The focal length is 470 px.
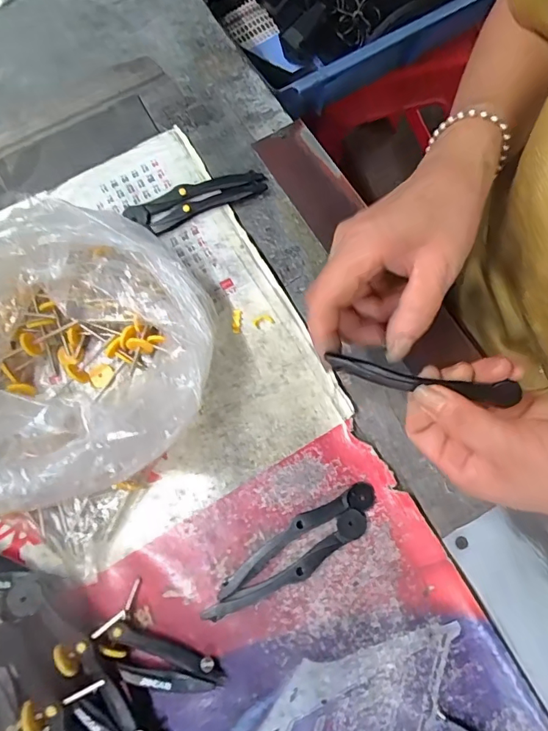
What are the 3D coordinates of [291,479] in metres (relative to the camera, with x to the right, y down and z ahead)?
(0.014, 0.074, 0.319)

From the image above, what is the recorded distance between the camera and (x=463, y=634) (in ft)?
0.95

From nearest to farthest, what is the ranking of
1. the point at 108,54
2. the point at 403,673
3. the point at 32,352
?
the point at 403,673 → the point at 32,352 → the point at 108,54

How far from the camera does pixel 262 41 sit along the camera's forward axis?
597 millimetres

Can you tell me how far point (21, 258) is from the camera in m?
0.30

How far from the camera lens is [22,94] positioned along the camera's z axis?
40.1 cm

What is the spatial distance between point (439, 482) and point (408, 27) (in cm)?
52.2

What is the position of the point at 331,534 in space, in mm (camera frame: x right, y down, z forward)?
(39, 106, 305)

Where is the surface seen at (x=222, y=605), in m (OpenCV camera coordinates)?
(-0.028, 0.143, 0.301)

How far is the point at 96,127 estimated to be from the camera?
15.27 inches

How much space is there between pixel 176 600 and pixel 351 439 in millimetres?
147

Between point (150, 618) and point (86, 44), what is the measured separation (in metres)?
0.46

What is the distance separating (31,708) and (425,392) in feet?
0.87

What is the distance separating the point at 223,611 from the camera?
0.988 ft

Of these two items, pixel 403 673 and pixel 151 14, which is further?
pixel 151 14

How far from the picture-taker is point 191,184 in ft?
1.21

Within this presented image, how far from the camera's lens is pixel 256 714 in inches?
11.47

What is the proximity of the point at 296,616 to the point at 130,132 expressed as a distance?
377 mm

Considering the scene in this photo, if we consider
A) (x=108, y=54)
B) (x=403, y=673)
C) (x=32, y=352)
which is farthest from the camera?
(x=108, y=54)

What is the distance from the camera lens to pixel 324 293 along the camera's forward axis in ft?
0.83

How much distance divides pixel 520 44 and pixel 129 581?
443 millimetres

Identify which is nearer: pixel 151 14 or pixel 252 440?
pixel 252 440
